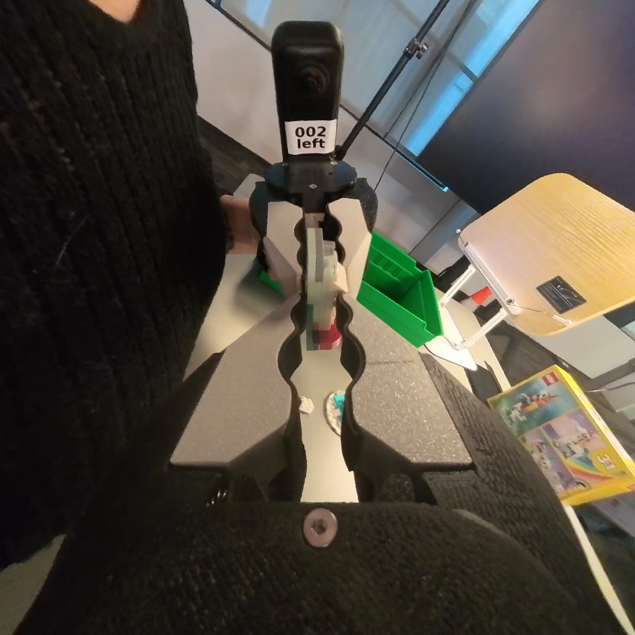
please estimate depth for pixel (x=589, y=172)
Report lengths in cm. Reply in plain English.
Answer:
Estimated at 132.4 centimetres.
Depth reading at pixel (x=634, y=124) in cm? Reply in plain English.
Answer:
The depth is 119.5 centimetres.
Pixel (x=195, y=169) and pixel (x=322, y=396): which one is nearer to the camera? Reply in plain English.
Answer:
Pixel (x=195, y=169), I think.
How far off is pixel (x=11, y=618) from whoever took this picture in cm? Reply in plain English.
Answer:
Roughly 15.9 centimetres.
